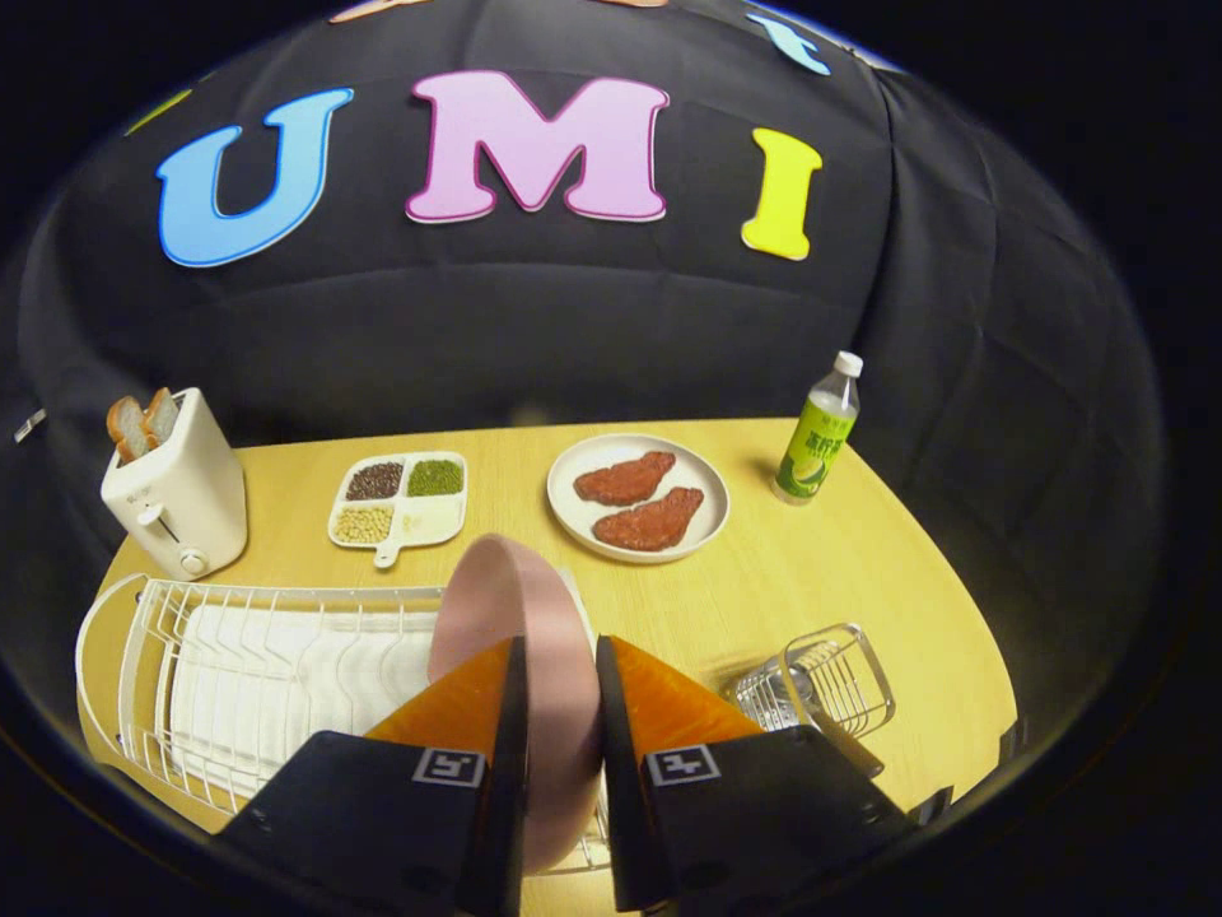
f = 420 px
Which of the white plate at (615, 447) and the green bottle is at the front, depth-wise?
the green bottle
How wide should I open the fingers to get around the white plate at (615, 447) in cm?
19.4 centimeters
